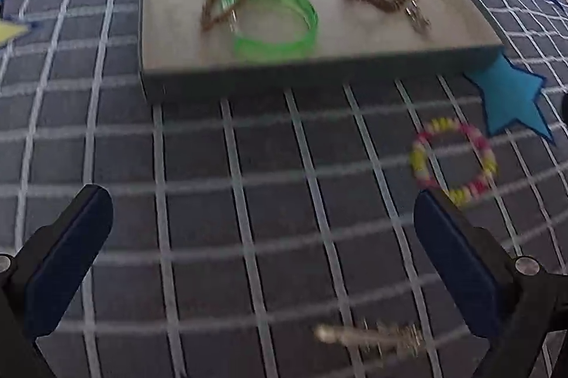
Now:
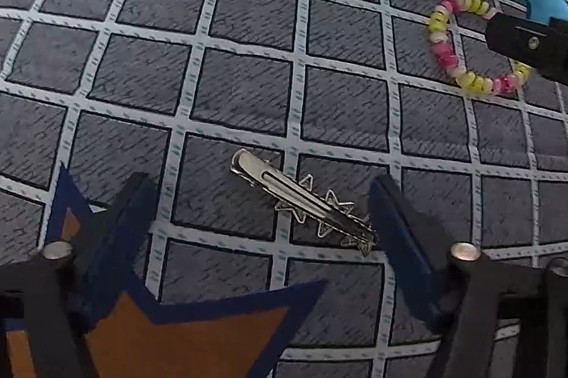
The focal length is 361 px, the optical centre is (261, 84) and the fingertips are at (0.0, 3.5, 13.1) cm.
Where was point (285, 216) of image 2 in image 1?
[354, 349]
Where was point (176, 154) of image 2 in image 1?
[267, 340]
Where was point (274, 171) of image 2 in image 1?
[342, 330]
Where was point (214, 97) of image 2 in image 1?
[276, 289]
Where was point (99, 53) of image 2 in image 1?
[169, 281]
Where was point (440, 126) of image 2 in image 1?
[440, 243]
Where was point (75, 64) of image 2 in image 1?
[154, 296]
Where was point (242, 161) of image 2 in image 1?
[321, 336]
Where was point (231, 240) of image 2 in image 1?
[324, 376]
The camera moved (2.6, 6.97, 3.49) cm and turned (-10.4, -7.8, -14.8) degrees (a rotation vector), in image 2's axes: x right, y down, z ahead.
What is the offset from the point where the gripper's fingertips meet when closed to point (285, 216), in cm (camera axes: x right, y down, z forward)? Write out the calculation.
Same point in image 1: (354, 349)
Lens distortion: too large to triangulate
Depth ≈ 12.3 cm
Right of the camera ≈ 0.9 cm
Down from the camera ≈ 4.7 cm
From the fingertips = (right, down, depth) − fingertips = (0.9, 4.7, 12.3) − (0.0, 3.5, 13.1) = (0.9, 1.2, -0.8) cm
Between the fingers? yes
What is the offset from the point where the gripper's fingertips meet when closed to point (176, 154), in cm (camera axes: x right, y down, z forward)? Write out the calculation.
Same point in image 1: (267, 340)
Lens distortion: too large to triangulate
Depth ≈ 12.8 cm
Right of the camera = (x − centre x) × depth / focal length = (176 − 261) × 12.8 / 361 = -3.0 cm
Down from the camera = (y − centre y) × depth / focal length = (154 − 84) × 12.8 / 361 = 2.5 cm
From the fingertips = (right, down, depth) − fingertips = (-3.0, 2.5, 12.8) − (0.0, 3.5, 13.1) = (-3.0, -1.0, -0.3) cm
Between the fingers? maybe
